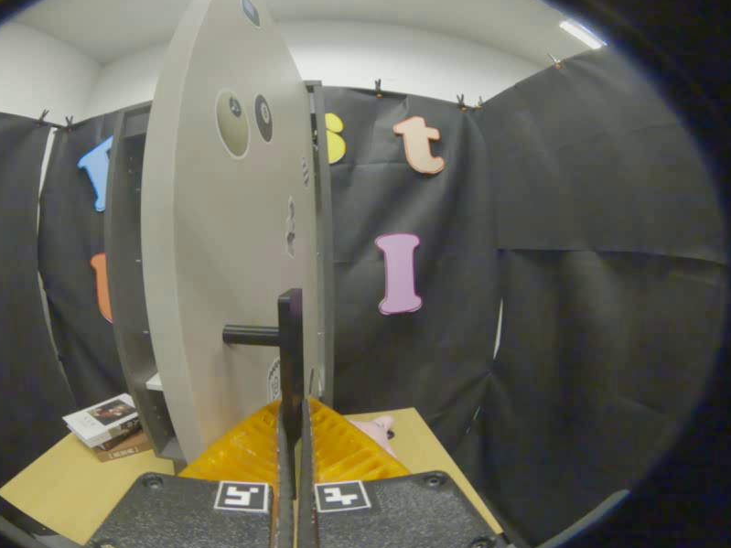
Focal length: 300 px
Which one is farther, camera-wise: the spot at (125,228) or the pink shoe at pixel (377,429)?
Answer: The pink shoe at pixel (377,429)
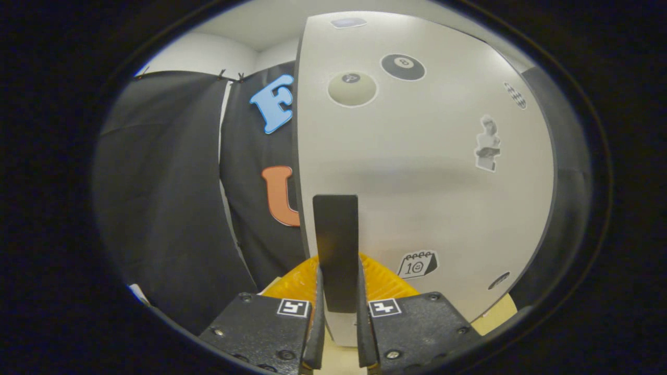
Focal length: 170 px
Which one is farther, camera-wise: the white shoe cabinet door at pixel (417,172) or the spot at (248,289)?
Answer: The spot at (248,289)
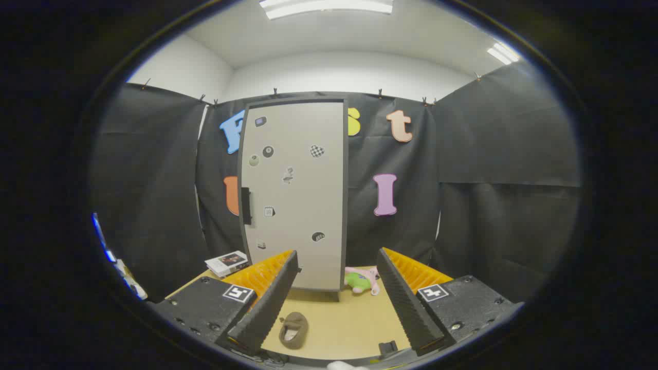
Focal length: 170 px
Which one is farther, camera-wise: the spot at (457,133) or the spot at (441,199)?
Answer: The spot at (441,199)
